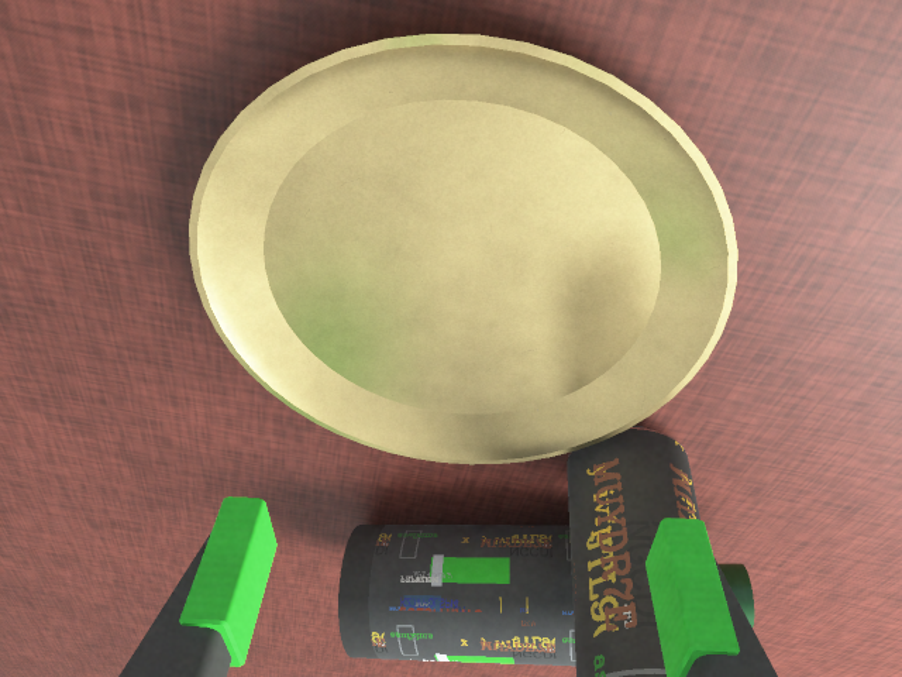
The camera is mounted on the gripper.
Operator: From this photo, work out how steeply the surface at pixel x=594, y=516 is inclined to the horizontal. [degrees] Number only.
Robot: 90
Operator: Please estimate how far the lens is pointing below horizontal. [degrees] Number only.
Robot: 46
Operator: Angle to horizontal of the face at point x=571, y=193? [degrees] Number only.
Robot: 0
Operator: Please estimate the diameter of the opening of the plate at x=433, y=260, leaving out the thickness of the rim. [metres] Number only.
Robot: 0.179
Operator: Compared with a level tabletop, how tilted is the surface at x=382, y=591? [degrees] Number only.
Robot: 63
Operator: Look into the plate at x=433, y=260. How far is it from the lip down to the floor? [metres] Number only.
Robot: 0.010
